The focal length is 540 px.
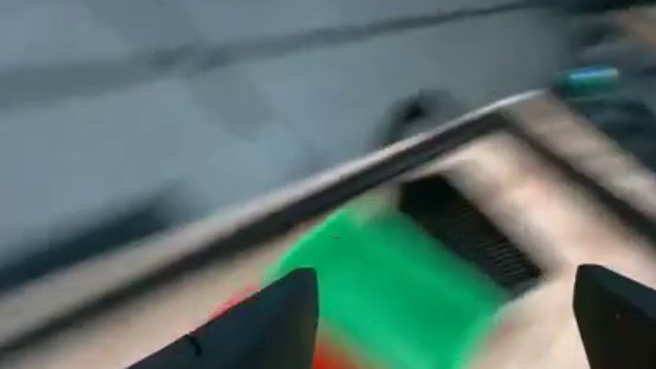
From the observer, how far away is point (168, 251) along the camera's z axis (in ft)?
1.45

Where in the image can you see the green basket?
(393, 300)

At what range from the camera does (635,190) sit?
29.29 inches

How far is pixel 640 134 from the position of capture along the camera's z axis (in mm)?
2566

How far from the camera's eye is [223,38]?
2.39m

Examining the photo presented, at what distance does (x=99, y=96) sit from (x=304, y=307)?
1.99 meters

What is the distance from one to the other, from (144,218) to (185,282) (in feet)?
1.34

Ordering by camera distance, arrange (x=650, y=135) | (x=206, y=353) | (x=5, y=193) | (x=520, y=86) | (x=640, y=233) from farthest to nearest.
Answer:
(x=520, y=86) → (x=650, y=135) → (x=5, y=193) → (x=640, y=233) → (x=206, y=353)

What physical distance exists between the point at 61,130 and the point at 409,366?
1650 mm

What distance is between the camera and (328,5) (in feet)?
9.74

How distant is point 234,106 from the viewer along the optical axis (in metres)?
2.08

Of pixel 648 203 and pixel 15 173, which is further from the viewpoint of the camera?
pixel 15 173

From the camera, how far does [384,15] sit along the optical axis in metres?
3.07

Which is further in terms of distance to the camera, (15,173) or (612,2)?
(612,2)

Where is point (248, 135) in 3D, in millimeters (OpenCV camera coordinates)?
(-276, -172, 1967)

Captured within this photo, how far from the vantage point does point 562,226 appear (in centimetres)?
64.5

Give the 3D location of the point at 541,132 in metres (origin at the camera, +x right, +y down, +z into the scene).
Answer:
(0.326, -0.080, 0.783)

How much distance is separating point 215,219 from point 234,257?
4.0 cm
